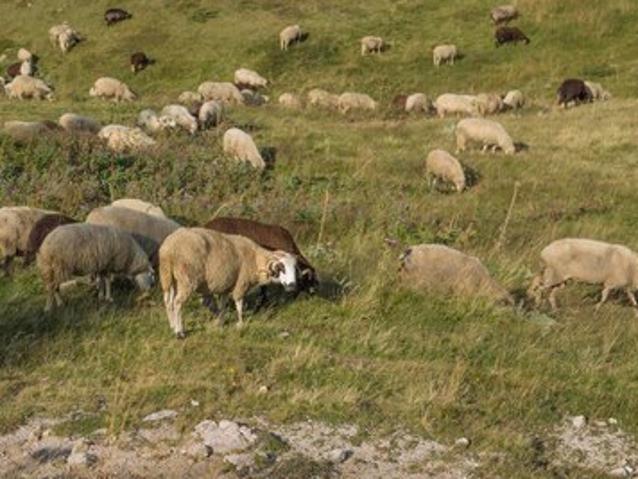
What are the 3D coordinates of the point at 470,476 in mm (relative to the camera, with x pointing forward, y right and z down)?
(7964, 1362, 2145)

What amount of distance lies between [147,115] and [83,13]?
77.3ft

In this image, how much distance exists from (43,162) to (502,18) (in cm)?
2967

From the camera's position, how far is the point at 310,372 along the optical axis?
971 centimetres

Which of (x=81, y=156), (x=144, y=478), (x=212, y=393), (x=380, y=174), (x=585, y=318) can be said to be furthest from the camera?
(x=380, y=174)

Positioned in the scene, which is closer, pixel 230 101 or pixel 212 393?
pixel 212 393

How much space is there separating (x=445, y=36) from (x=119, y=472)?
38220 millimetres

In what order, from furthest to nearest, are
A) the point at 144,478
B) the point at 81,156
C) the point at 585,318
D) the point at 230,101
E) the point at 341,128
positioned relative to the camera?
the point at 230,101 > the point at 341,128 > the point at 81,156 > the point at 585,318 > the point at 144,478

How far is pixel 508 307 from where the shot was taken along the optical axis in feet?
42.9

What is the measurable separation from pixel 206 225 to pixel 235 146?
30.0 ft

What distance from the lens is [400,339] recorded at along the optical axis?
37.2ft

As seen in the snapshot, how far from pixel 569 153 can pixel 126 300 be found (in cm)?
1743

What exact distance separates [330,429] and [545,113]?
1026 inches

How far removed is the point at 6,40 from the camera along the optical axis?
44933 millimetres

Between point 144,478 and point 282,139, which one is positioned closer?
point 144,478

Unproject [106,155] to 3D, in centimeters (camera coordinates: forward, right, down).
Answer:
(2017, -510, -203)

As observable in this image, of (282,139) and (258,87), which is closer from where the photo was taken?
(282,139)

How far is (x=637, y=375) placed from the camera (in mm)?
10990

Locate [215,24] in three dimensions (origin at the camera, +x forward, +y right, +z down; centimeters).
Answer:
(4441, -540, -1128)

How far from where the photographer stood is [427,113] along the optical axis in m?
33.7

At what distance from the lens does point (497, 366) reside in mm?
10670

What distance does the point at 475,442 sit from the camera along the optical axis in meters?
8.63

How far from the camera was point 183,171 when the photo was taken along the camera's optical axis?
66.7 ft
